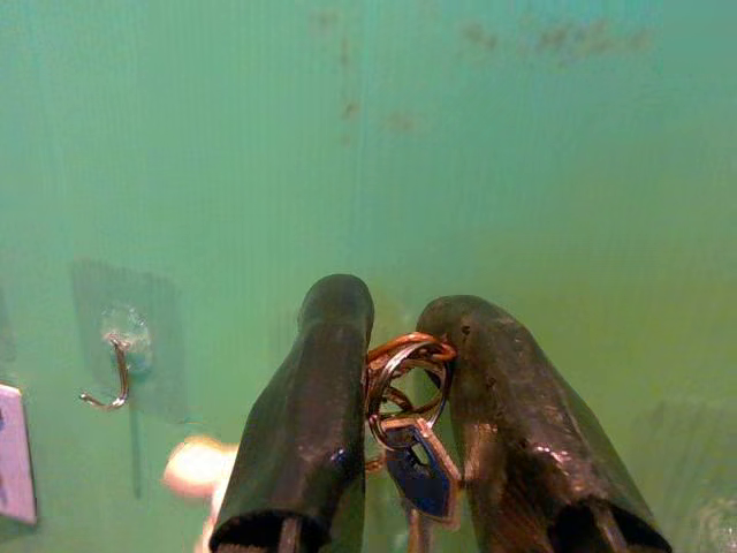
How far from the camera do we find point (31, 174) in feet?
0.545

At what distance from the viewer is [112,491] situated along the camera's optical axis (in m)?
0.205

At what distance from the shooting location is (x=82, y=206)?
159 millimetres

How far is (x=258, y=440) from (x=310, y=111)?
3.17 inches

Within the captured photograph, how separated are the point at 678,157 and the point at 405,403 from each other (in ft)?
0.242

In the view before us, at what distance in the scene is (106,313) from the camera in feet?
0.560

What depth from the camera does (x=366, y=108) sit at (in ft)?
0.353

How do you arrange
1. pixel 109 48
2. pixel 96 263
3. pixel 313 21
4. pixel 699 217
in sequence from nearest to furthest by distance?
pixel 699 217 → pixel 313 21 → pixel 109 48 → pixel 96 263

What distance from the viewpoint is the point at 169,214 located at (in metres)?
0.143

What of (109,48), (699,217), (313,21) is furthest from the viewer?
(109,48)

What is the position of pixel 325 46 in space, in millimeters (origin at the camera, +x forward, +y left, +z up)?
(108, 9, 52)

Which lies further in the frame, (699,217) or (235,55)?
(235,55)

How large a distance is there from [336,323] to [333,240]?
4.0 cm

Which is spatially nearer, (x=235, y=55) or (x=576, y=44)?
(x=576, y=44)

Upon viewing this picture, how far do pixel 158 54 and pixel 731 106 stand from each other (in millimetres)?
133

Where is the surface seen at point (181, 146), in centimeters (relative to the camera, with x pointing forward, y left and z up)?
(13.3, 5.3, 3.5)

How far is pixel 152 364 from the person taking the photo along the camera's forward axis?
0.549 ft

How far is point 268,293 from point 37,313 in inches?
4.66

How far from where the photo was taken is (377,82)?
4.13 inches

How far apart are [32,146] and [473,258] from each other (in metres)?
0.157

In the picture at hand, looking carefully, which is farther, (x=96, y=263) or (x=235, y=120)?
(x=96, y=263)

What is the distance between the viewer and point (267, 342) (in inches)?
5.59

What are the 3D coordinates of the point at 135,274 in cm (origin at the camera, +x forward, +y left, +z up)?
(15.7, 7.8, -0.1)
